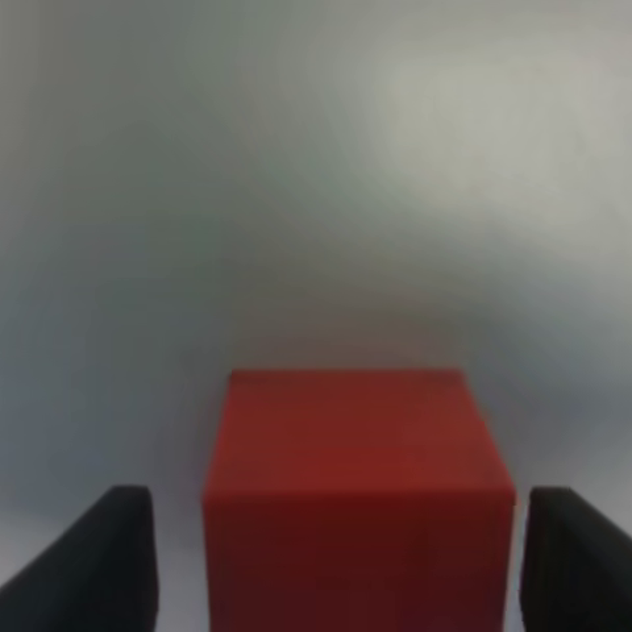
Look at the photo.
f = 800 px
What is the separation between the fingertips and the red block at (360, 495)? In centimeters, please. Approx. 2.4 centimeters
